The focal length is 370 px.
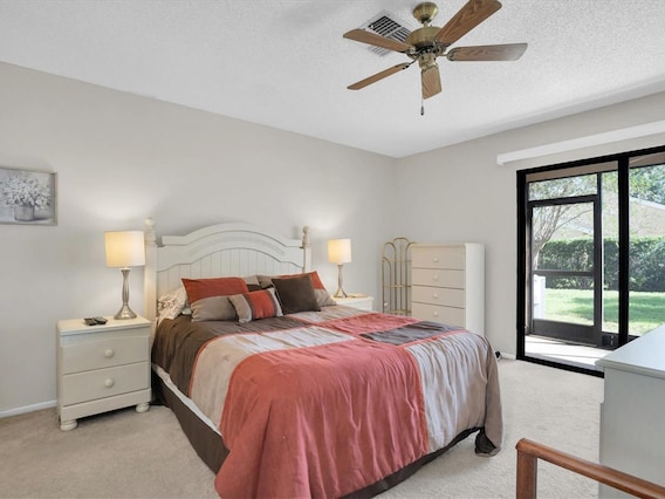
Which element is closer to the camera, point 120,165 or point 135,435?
point 135,435

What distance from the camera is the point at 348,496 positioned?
1.65 metres

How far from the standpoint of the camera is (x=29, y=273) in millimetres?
2791

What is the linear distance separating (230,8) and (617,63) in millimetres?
2654

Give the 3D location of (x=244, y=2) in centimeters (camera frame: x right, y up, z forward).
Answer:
(-48, 135, 202)

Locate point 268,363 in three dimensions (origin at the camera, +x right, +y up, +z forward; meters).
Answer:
(-0.31, -0.55, 1.79)

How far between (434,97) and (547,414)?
2670mm

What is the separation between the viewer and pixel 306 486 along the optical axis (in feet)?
4.72

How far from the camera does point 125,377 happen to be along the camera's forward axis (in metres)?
2.70

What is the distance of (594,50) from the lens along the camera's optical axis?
7.96 ft

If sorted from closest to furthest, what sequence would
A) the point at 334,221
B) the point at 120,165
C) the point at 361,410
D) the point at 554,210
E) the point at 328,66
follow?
the point at 361,410 → the point at 328,66 → the point at 120,165 → the point at 554,210 → the point at 334,221

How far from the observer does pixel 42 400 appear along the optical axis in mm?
2843

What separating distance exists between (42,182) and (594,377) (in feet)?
16.5

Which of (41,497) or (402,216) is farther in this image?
(402,216)

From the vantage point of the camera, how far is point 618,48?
7.85ft

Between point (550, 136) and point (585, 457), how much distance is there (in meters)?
2.96

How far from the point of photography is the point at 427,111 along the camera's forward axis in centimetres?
355

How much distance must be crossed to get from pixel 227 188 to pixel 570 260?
362 cm

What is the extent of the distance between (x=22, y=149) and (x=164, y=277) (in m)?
1.38

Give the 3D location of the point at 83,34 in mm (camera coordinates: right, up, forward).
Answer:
(-1563, 1351, 2344)

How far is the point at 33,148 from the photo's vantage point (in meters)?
2.81

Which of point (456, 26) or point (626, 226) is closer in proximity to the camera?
point (456, 26)

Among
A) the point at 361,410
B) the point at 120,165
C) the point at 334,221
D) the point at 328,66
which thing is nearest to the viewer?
the point at 361,410
